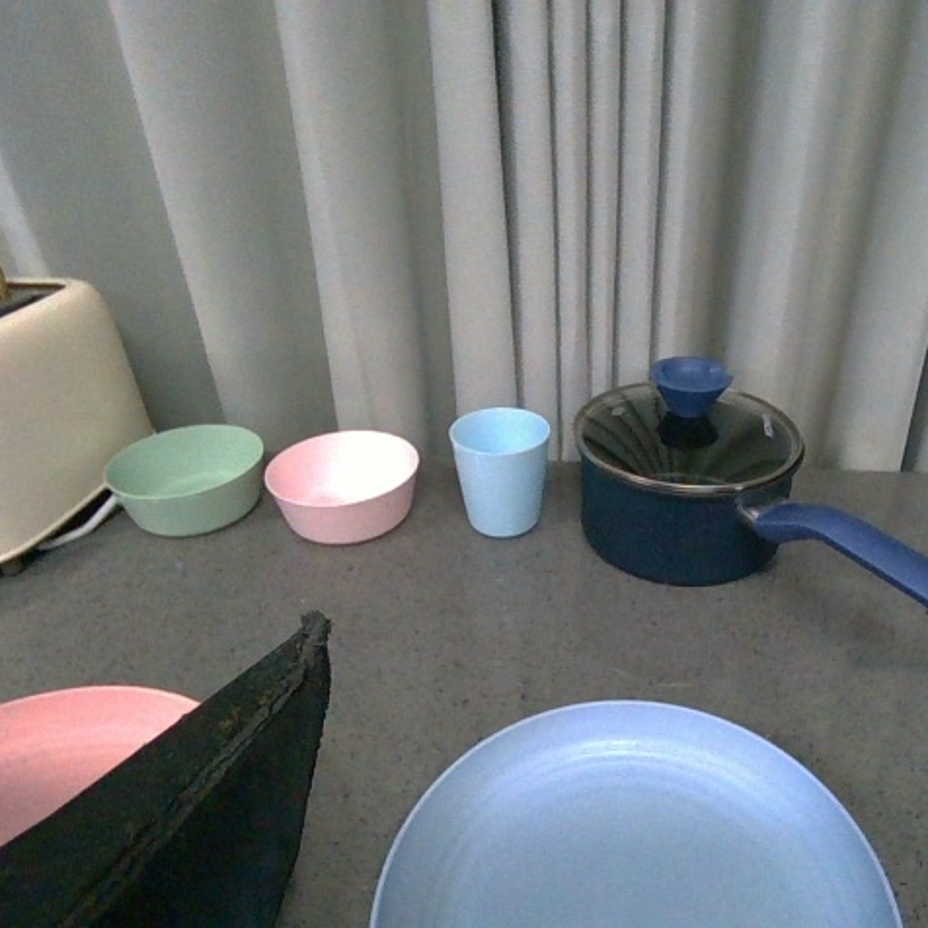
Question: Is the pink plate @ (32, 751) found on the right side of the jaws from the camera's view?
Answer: No

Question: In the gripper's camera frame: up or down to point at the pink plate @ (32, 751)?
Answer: down

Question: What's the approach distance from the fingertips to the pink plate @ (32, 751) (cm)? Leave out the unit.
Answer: 19.2

